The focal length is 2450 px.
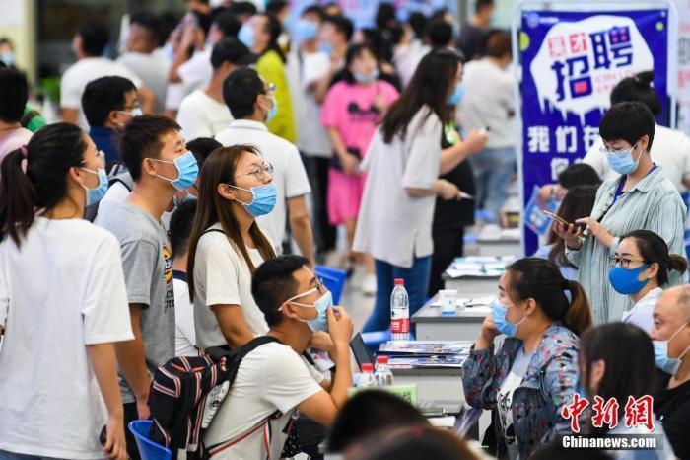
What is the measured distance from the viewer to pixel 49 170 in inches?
265

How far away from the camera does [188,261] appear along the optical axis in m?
8.31

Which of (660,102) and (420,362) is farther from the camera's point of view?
(660,102)

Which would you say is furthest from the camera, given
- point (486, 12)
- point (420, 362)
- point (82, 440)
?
point (486, 12)

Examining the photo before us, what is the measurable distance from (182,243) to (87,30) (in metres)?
5.50

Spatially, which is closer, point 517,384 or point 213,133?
point 517,384

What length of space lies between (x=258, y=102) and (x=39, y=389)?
486 cm

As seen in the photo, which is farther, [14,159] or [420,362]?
[420,362]

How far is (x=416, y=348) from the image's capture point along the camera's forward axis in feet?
30.0

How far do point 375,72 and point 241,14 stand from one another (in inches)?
87.8

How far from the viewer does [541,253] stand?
10908 millimetres

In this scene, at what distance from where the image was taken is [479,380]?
7.85 m

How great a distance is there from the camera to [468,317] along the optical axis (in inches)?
405

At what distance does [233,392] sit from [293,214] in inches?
164

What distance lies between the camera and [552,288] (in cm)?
761

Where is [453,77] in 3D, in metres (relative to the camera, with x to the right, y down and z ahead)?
(0.56, -0.78, 12.57)

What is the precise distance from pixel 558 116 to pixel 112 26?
2828cm

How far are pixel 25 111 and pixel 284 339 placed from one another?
3627 millimetres

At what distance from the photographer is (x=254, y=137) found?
11.1 metres

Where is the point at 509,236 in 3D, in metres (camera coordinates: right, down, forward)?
(0.99, 0.04, 14.84)

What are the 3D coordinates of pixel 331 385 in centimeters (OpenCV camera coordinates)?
(-4, 47, 744)

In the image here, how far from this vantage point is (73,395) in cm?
652

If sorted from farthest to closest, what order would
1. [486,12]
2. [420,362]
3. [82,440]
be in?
[486,12]
[420,362]
[82,440]
